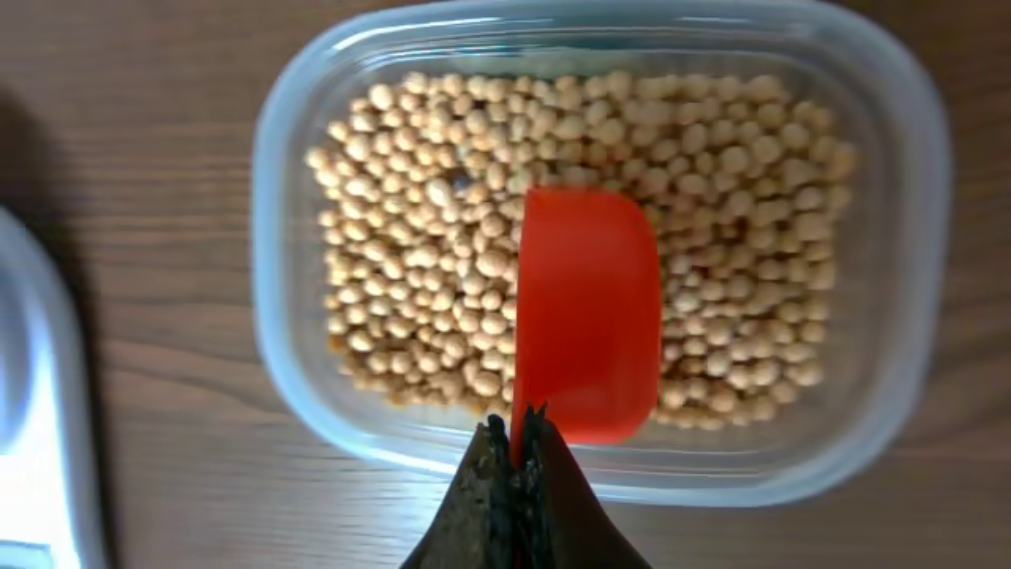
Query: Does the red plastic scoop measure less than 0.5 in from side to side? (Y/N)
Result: N.
